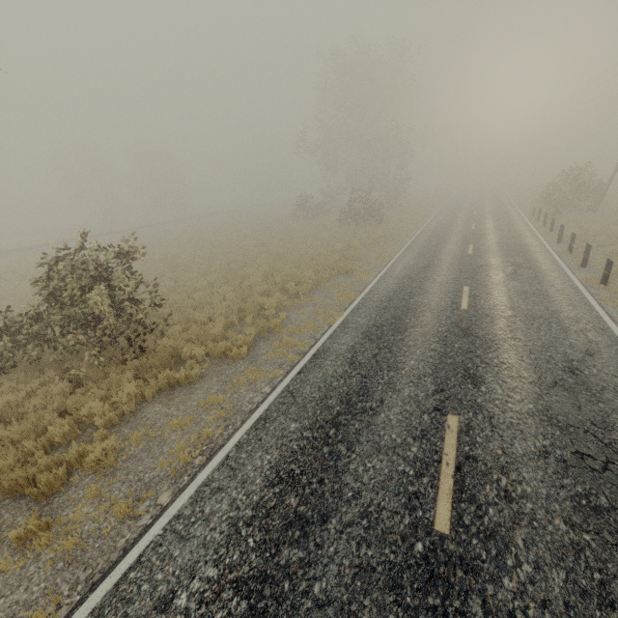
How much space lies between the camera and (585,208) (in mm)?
25500

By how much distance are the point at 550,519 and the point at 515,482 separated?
54 cm

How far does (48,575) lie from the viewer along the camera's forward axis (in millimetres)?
4129

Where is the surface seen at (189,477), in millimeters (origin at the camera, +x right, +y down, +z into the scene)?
(-2038, 2880, 5281)

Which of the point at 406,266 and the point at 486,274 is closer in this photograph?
the point at 486,274

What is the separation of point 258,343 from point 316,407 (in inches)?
151

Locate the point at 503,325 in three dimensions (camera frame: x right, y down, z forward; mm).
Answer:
(5465, 475, 8680)

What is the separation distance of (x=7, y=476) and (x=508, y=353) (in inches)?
396

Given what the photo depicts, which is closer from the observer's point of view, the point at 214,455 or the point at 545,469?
the point at 545,469

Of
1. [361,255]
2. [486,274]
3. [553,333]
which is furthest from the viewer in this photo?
[361,255]

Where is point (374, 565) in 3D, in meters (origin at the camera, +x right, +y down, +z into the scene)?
(0.77, 3.03, 3.65)

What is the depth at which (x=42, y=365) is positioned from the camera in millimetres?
9078

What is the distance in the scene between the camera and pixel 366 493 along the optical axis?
4484mm

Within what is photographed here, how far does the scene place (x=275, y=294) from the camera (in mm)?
12688

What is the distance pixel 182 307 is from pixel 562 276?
595 inches

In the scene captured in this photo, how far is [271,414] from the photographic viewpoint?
6.34 metres

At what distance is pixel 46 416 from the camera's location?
7.03 m

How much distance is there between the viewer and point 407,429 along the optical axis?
18.1ft

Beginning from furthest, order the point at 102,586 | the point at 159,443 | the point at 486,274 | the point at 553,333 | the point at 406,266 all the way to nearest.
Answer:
the point at 406,266 → the point at 486,274 → the point at 553,333 → the point at 159,443 → the point at 102,586

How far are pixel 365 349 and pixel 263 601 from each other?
5668mm
